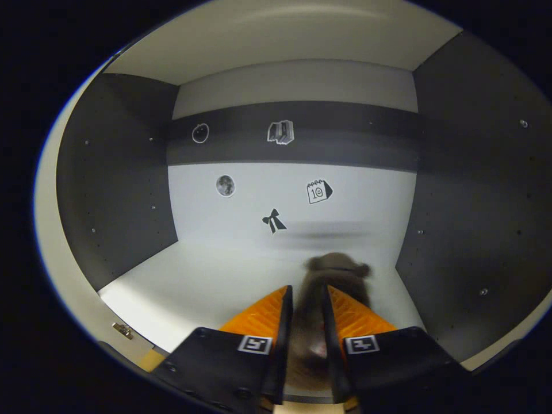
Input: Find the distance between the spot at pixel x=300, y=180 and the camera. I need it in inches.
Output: 11.3 in
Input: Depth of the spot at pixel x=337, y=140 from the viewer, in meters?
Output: 0.254 m
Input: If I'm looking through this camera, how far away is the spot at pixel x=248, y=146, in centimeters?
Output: 29.3 cm
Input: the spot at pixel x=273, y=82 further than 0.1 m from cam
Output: yes
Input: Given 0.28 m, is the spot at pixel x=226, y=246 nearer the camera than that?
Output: no
